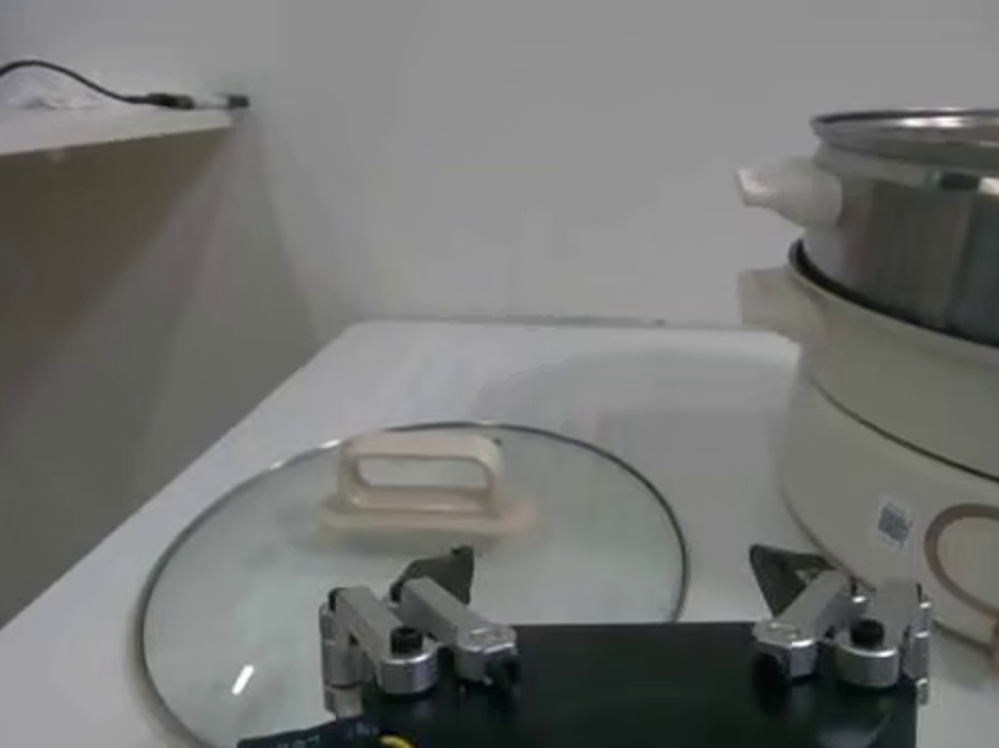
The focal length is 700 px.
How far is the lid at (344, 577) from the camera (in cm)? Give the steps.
Physical span: about 28.6 cm
Opposite edges: (136, 639), (651, 487)
Span in the image = sqrt((651 - 136)^2 + (639 - 487)^2) = 537 px
Distance from the camera = focal length * physical span / span in the image = 700 * 28.6 / 537 = 37.3 cm
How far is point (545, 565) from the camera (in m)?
0.378
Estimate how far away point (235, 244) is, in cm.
71.5
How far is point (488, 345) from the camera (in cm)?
67.5
